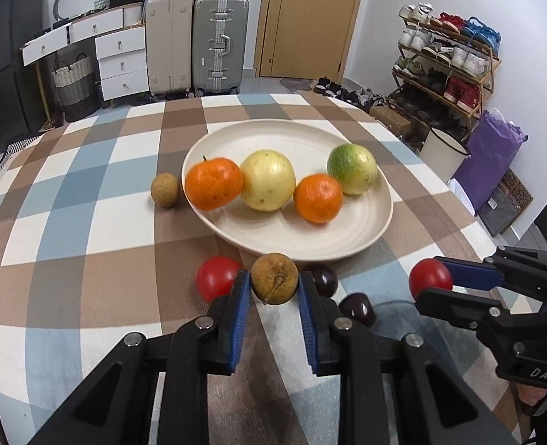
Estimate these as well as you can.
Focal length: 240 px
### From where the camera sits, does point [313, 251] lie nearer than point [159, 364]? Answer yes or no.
No

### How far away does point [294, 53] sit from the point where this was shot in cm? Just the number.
177.4

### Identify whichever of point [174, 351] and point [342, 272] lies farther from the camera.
point [342, 272]

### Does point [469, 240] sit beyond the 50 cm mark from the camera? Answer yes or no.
No

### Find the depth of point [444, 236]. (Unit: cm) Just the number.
22.3

